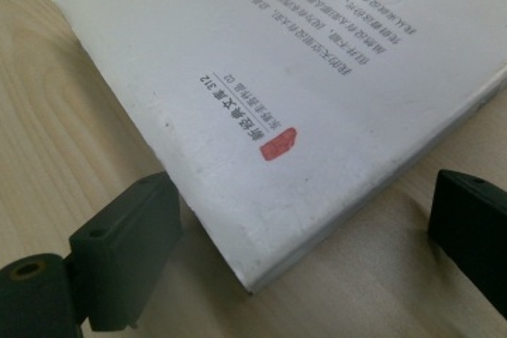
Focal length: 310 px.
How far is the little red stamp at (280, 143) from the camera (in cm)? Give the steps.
True size ≈ 1.1 cm
Edge pixels: (263, 156), (297, 133)
Size in the image = √((297 - 263)² + (156 - 133)²) = 41 px
Distance = focal length · true size / size in the image = 310 · 1.1 / 41 = 8.3 cm
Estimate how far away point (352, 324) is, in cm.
8.9
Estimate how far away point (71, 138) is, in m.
0.122
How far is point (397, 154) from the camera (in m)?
0.079
